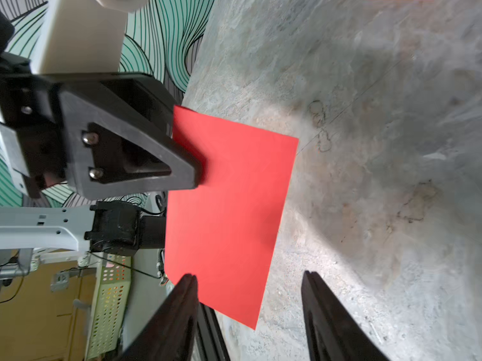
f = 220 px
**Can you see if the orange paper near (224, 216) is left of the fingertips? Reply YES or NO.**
YES

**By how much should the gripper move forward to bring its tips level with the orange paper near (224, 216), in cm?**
4.2

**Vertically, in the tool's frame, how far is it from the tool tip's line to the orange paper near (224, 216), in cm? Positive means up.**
+0.4

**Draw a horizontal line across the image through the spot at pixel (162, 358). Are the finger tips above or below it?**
above

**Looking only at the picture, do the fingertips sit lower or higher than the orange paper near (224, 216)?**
lower

